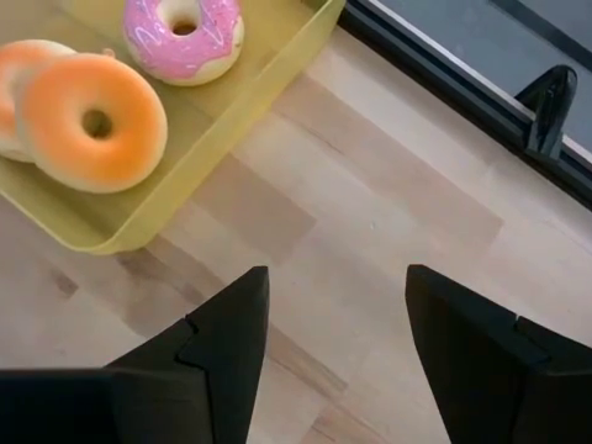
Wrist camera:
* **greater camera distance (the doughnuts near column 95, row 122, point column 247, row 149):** Point column 247, row 149.
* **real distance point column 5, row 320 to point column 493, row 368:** 11.4 inches.
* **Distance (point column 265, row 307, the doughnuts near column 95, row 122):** 8.2 inches.
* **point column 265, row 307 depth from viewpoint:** 3.9 inches.
